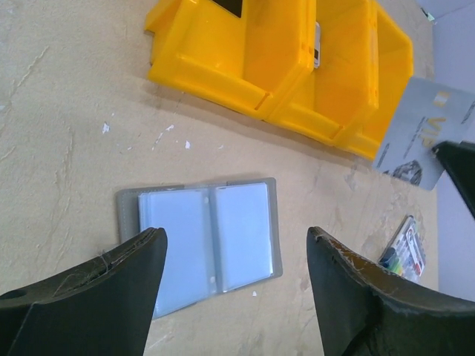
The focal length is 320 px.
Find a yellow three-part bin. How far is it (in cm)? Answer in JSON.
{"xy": [239, 61], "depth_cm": 33.4}
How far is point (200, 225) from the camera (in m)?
0.275
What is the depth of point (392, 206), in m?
0.545
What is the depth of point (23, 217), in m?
0.201
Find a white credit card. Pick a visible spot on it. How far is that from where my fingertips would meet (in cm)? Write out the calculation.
Where the fingertips would meet: pixel (235, 235), depth ~ 14.8 cm
White credit card: pixel (438, 107), depth ~ 23.8 cm
Ahead = object depth - fingertip depth = 23.8 - 14.8 = 9.0 cm
Right of the fingertips ~ 14.8 cm
Down from the fingertips ~ -8.0 cm
Total distance = sqrt(ahead**2 + right**2 + down**2) = sqrt(9.0**2 + 14.8**2 + (-8.0)**2) = 19.1 cm
